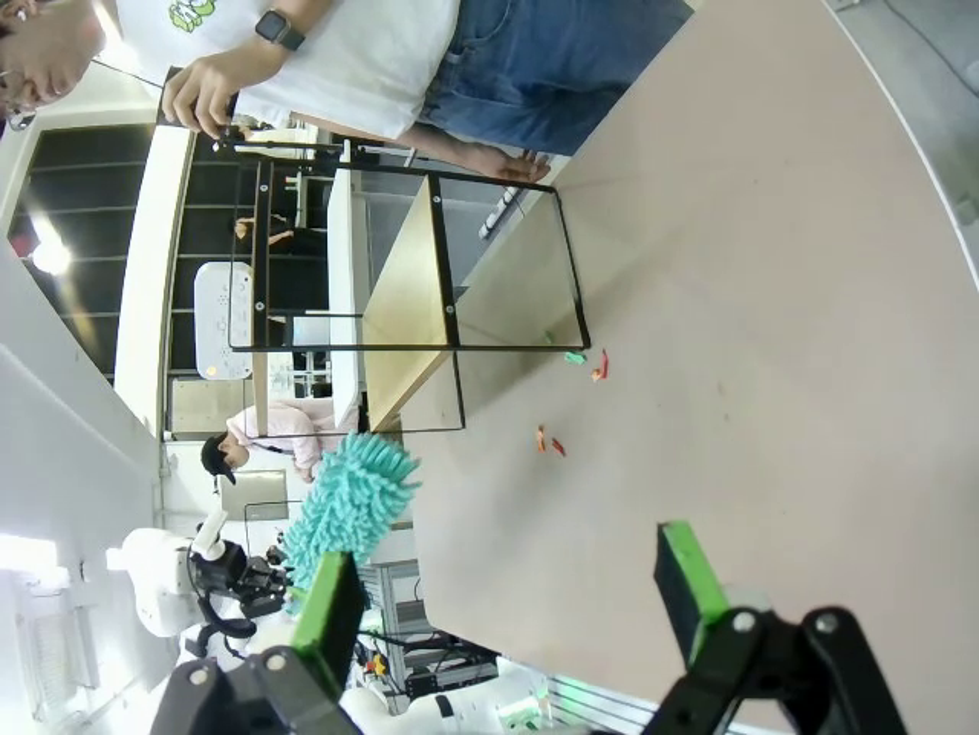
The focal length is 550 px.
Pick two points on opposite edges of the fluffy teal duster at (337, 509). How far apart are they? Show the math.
Real size ≈ 9.4 cm
Endpoints: (312, 491), (379, 540)
Apparent size = √((379 − 312)² + (540 − 491)²) = 83 px
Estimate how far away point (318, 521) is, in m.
0.600
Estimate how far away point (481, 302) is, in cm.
85.3
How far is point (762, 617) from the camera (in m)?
0.093
